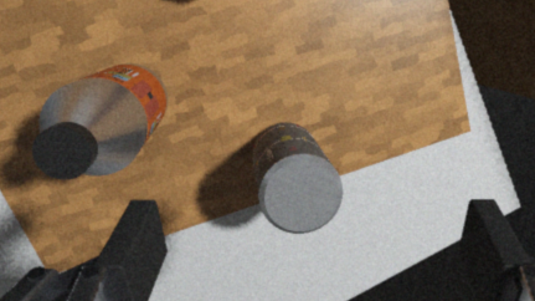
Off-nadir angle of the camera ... 16°
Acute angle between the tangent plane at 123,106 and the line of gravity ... 26°
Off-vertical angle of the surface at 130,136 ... 27°
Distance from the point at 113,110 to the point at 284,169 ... 12.3 cm
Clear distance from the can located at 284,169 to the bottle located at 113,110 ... 8.8 cm
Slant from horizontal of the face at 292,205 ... 0°
